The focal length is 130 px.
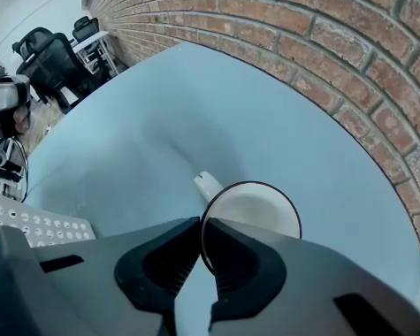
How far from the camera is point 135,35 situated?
0.65m

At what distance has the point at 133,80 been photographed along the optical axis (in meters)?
0.32

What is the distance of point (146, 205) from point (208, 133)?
0.16m

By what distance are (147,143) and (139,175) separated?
63mm

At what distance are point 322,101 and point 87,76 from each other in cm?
140.4

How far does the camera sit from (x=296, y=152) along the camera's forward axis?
21.7 cm

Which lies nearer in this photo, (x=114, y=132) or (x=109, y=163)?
(x=109, y=163)

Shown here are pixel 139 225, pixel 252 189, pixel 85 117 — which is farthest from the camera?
pixel 85 117

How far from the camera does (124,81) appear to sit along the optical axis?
316 millimetres

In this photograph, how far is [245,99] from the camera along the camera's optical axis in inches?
10.29

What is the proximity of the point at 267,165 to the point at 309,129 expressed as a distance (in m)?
0.13

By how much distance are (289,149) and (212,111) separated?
0.16m

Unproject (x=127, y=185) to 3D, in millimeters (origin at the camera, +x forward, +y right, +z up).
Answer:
(207, -140, -32)

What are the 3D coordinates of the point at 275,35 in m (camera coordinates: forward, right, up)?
(0.195, 0.149, 0.283)

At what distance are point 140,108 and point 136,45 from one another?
111.5cm

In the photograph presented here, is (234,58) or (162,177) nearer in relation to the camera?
(162,177)

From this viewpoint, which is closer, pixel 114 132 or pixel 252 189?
pixel 252 189

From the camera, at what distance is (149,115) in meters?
0.26

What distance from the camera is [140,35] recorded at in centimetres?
59.5

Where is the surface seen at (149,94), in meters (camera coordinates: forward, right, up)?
(0.283, -0.150, 0.182)

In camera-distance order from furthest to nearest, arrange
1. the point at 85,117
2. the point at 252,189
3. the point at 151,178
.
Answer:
1. the point at 85,117
2. the point at 151,178
3. the point at 252,189

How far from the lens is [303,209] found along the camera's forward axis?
18.6cm

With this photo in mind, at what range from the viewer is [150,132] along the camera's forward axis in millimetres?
242
